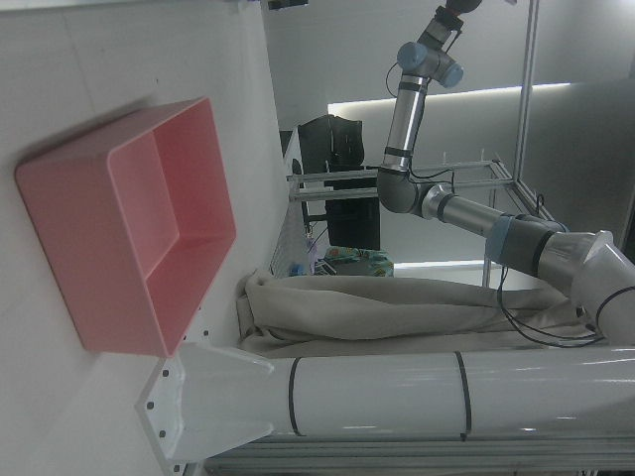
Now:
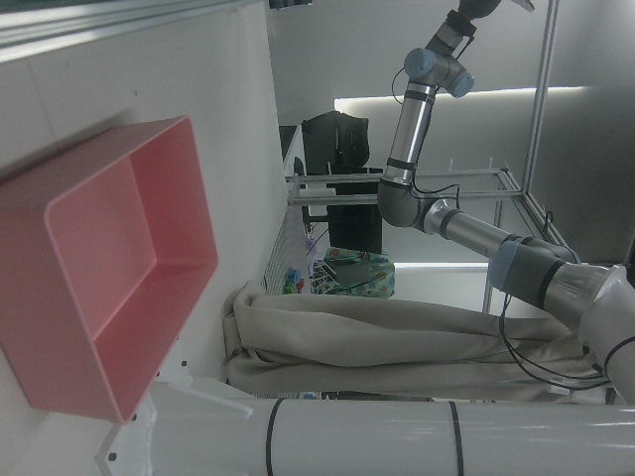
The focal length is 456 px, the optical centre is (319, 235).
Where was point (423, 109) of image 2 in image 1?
[416, 99]
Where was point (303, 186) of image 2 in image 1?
[301, 186]
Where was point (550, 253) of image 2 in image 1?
[541, 225]
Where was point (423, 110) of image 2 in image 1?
[417, 100]
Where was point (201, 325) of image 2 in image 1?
[218, 302]
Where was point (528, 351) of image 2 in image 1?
[526, 319]
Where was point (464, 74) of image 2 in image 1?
[454, 66]
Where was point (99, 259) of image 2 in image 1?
[133, 226]
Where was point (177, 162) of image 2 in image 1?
[198, 140]
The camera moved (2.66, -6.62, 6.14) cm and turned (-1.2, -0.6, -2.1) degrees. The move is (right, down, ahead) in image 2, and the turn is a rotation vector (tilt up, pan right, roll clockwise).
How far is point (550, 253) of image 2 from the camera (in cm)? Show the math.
In image 1: (541, 225)
Lens distortion: small
Without the rotation = (541, 225) rotated by (1.2, 0.6, 2.1) degrees = (547, 224)
Disparity in y = 224 - 253 = -29 px
Pixels from centre = 224 - 235 = -11 px
Depth = (focal length * move down - pixels from centre * move ahead) / disparity = (456 * (-6.62) - (-11) * 6.14) / (-29) = (-3018.72 - (-67.54)) / (-29) = -2951.18 / (-29) = 101.8 cm
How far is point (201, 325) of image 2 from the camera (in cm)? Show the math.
In image 1: (218, 302)
Lens distortion: small
Without the rotation = (218, 302) rotated by (1.2, 0.6, 2.1) degrees = (221, 288)
Disparity in y = 288 - 325 = -37 px
Pixels from centre = 288 - 235 = 53 px
Depth = (focal length * move down - pixels from centre * move ahead) / disparity = (456 * (-6.62) - 53 * 6.14) / (-37) = (-3018.72 - 325.42) / (-37) = -3344.14 / (-37) = 90.4 cm
